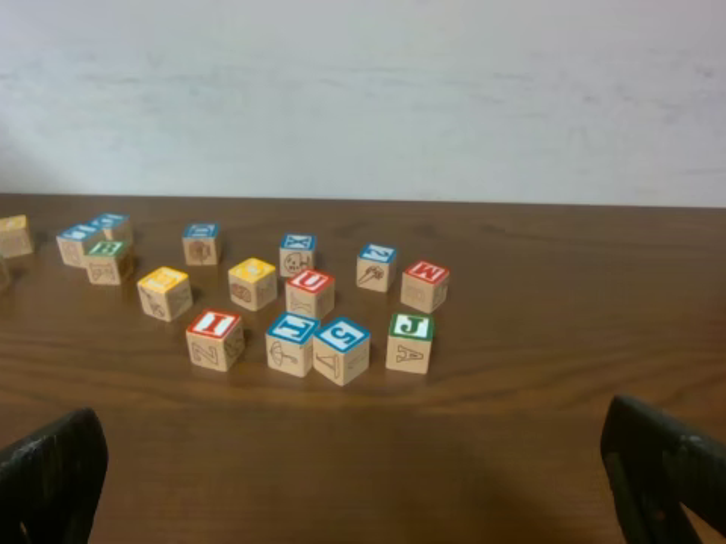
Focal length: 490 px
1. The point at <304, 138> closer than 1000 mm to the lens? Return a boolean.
true
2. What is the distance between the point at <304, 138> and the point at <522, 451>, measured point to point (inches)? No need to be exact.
17
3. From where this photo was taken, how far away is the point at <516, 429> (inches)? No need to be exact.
12
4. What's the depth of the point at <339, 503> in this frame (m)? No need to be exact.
0.26
